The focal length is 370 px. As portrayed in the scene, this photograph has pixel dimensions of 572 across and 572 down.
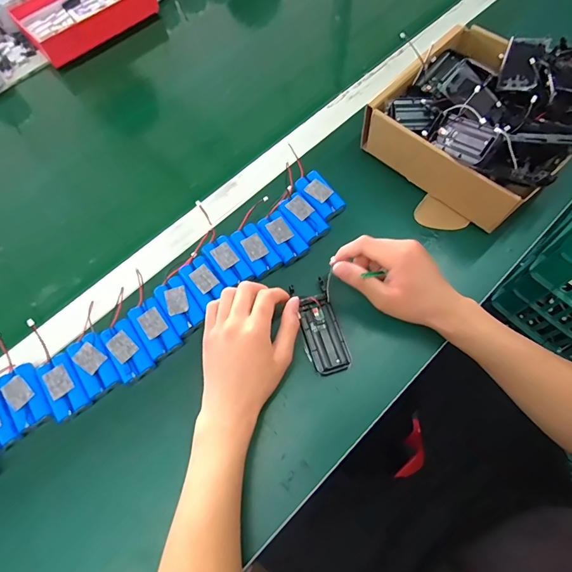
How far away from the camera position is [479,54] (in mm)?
488

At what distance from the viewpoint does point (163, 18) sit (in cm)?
73.9

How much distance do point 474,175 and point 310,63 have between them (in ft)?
3.619

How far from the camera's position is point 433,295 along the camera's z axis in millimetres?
369

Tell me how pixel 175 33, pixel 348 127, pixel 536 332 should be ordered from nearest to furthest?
pixel 348 127 < pixel 536 332 < pixel 175 33

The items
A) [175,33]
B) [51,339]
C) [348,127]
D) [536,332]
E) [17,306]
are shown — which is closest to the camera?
[51,339]

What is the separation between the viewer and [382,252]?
0.369 meters

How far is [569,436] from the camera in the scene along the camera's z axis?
372 mm

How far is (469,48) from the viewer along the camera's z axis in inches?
19.42

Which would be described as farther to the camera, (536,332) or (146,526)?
(536,332)

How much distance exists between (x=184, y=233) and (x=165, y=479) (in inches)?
11.05

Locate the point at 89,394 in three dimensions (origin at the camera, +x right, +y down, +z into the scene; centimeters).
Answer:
(-20.8, 11.4, 38.6)

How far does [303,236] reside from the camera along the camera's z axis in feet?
1.464

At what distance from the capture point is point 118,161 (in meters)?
1.544

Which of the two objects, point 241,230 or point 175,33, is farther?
point 175,33

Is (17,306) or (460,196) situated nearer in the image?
(460,196)

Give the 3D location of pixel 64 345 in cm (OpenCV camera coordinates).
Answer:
(-24.5, 6.6, 40.5)

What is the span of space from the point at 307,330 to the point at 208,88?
1.336m

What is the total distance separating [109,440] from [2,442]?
0.336ft

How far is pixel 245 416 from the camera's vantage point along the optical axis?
33.6 centimetres

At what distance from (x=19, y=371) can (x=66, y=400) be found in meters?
0.064

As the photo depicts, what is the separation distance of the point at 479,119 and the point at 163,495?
1.661ft

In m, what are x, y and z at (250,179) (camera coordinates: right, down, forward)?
(-0.046, -0.140, 0.483)
